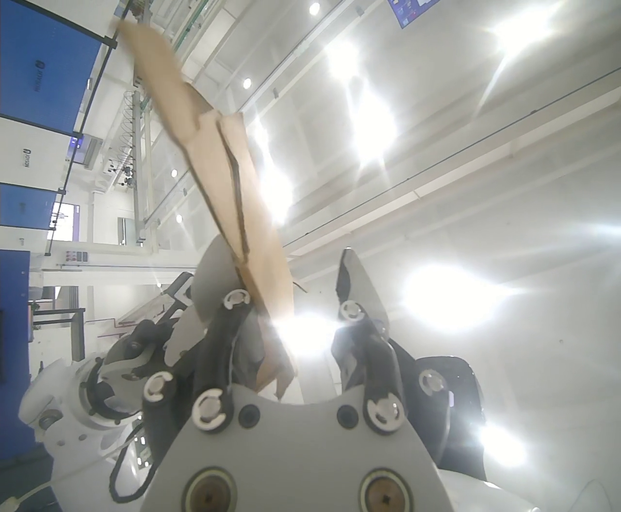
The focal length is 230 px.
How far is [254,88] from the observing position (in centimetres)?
432.5

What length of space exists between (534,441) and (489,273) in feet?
8.556

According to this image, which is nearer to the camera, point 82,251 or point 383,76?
point 383,76

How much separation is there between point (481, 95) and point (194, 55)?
549.4 cm

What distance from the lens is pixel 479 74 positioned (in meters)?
3.167

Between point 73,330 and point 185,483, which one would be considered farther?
point 73,330

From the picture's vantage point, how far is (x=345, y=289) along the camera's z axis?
105 mm

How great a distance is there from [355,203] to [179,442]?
4.834 meters

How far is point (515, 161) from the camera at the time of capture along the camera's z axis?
3.198 metres

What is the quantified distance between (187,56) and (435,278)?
259.39 inches

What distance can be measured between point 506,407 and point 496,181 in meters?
3.444

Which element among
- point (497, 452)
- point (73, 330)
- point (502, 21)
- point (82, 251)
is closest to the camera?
point (73, 330)

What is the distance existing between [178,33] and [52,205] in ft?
13.889

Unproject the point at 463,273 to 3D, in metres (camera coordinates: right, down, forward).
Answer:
(2.580, 0.281, 3.628)

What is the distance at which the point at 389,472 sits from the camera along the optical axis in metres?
0.049

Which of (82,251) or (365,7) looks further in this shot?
(82,251)

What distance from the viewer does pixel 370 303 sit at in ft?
0.315

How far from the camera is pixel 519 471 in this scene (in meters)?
3.093

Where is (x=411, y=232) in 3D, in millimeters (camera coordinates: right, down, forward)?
(1928, -417, 4066)

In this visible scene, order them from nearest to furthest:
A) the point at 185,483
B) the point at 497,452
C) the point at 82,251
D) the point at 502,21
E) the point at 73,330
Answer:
1. the point at 185,483
2. the point at 73,330
3. the point at 502,21
4. the point at 497,452
5. the point at 82,251

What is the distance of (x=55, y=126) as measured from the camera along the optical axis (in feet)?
8.232

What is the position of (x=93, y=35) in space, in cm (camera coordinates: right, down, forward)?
(-192.2, -202.8, 186.6)

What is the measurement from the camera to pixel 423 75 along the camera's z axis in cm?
349.4
